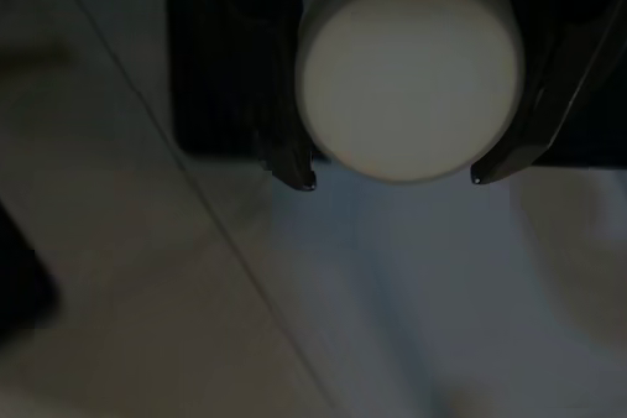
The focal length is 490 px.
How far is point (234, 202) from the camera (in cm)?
86.3
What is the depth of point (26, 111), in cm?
86.1
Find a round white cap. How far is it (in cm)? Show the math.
Position in the image: (409, 87)
Edge pixels: (297, 58), (522, 58)
Size in pixels = 522 - 297 = 225 px
True size ≈ 3.2 cm
Depth = focal length · true size / size in pixels = 490 · 3.2 / 225 = 7.0 cm
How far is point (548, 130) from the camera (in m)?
0.08
